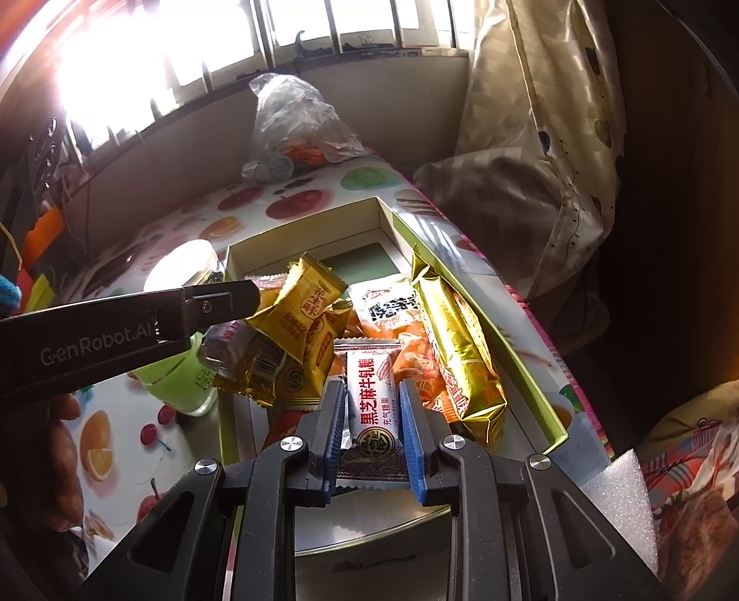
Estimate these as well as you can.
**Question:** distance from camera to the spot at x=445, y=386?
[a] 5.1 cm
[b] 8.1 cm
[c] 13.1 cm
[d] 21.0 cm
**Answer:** c

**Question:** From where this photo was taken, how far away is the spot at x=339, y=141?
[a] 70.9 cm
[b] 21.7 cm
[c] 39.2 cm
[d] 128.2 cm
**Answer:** c

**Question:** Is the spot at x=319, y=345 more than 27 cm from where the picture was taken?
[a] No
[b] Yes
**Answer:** a

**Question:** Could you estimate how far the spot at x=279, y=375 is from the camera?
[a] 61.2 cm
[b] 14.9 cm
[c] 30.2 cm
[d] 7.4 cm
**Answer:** b

